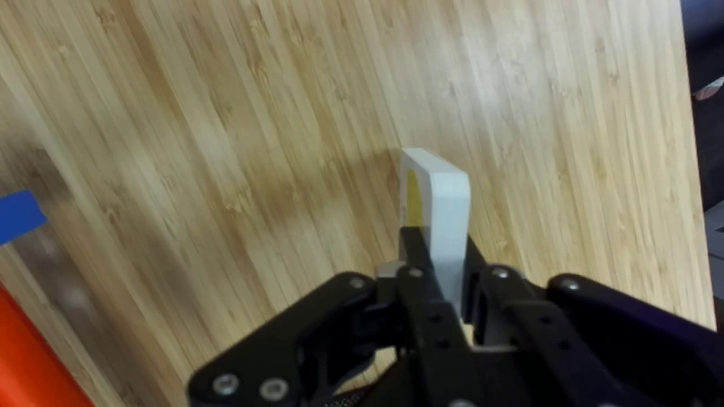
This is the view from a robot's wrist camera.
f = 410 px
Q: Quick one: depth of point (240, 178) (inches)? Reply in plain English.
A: The picture puts point (240, 178) at a depth of 9 in.
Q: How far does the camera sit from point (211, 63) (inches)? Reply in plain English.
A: The range from the camera to point (211, 63) is 8 in.
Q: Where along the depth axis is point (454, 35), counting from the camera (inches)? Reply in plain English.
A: Seen from the camera, point (454, 35) lies at a depth of 9 in.
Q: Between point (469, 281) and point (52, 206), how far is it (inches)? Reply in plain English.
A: The real-world distance between point (52, 206) and point (469, 281) is approximately 8 in.
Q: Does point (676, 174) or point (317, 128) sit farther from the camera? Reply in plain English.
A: As for point (676, 174) and point (317, 128), the farther away is point (676, 174).
